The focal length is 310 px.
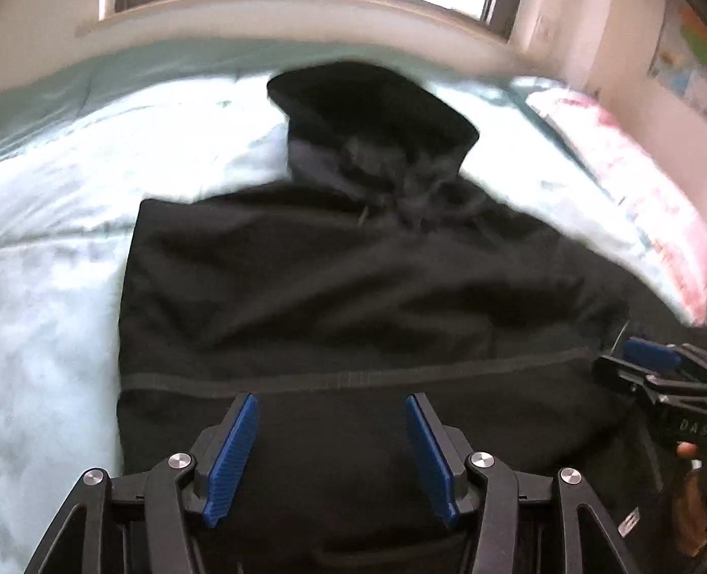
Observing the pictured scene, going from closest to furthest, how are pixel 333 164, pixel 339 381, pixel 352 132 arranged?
pixel 339 381, pixel 333 164, pixel 352 132

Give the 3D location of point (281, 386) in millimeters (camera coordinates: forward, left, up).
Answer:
(149, 36, -50)

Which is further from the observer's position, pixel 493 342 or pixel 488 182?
pixel 488 182

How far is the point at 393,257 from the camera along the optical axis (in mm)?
208

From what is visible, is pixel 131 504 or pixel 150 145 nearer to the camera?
pixel 131 504

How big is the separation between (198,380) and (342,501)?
0.296ft

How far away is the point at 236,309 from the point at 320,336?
49 millimetres

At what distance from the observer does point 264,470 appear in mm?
118

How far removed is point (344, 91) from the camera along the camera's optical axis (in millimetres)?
336

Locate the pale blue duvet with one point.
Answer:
(24, 283)

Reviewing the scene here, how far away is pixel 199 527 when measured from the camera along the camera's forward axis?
0.05 meters

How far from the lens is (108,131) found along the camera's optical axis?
32.0 cm

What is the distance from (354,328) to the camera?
7.02 inches

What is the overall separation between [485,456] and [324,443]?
8.2 centimetres

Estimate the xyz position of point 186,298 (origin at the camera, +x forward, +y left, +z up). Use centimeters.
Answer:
(15.9, 9.3, -0.5)

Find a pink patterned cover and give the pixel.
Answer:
[646,186]

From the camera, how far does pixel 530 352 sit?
20.2 cm

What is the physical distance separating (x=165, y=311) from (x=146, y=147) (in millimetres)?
283

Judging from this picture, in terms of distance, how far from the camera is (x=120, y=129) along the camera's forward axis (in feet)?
1.06

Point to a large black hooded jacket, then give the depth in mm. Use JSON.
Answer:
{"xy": [341, 283], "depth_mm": 187}
